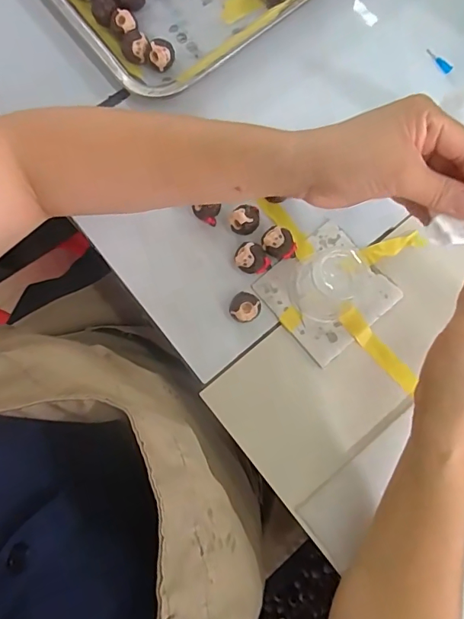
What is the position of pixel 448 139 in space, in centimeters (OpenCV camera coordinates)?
(12.7, -10.0, 25.6)

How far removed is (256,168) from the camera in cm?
27.7

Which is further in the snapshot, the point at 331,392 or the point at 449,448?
the point at 331,392

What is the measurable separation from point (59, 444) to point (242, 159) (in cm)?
19.3

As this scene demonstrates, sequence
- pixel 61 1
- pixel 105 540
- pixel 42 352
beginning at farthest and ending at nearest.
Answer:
1. pixel 61 1
2. pixel 42 352
3. pixel 105 540

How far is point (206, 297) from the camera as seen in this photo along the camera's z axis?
390 millimetres

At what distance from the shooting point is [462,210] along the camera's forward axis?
0.263 m

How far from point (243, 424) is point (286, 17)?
0.361 m

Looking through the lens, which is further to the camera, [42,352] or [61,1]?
[61,1]

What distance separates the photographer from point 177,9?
0.424m

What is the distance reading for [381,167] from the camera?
0.249 metres

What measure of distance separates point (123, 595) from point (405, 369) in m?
0.250

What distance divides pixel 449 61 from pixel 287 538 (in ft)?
1.685

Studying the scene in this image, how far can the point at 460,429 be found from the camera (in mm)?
264

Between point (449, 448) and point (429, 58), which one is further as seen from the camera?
point (429, 58)

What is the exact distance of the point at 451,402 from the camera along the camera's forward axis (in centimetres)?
26.5

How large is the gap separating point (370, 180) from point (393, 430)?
0.206 meters

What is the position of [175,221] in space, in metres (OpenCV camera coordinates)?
(-0.048, -0.077, 0.397)

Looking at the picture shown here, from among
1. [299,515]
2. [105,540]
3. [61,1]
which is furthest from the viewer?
[61,1]

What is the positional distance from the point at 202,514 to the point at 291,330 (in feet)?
0.522

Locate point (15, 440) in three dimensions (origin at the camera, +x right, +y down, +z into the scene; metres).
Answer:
(-0.111, 0.067, 0.248)

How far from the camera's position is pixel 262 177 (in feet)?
0.922

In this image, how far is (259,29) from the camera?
0.401 metres
